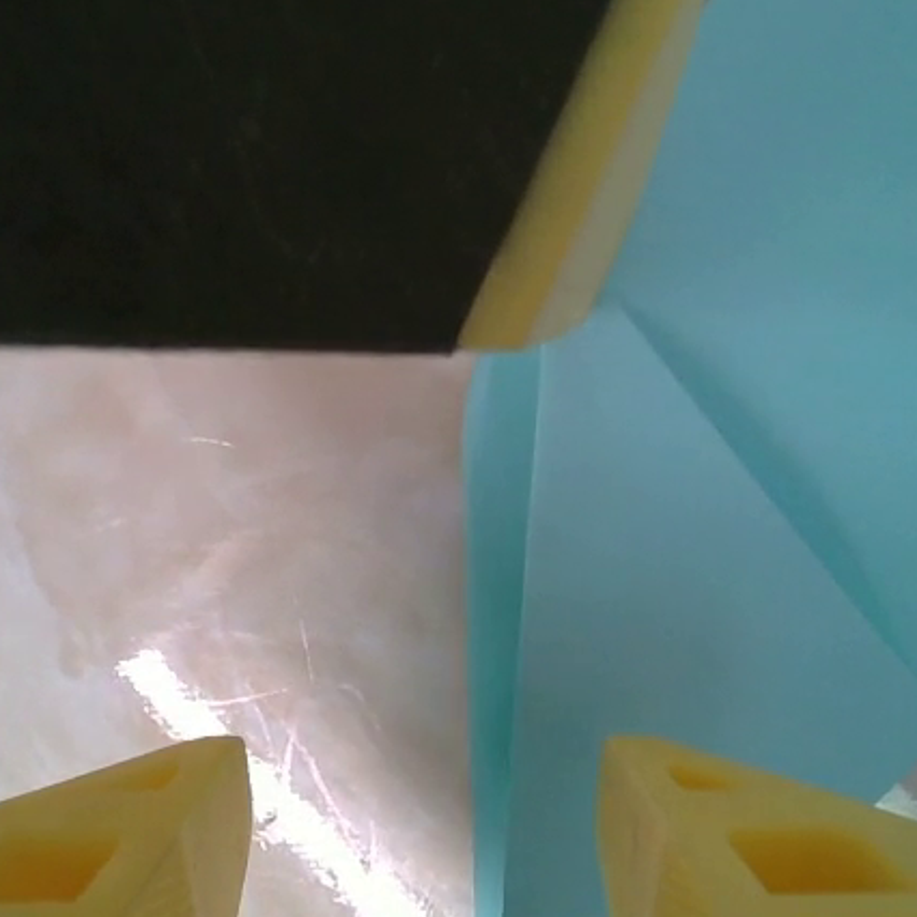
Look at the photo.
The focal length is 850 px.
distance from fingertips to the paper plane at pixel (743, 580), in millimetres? 62 millimetres
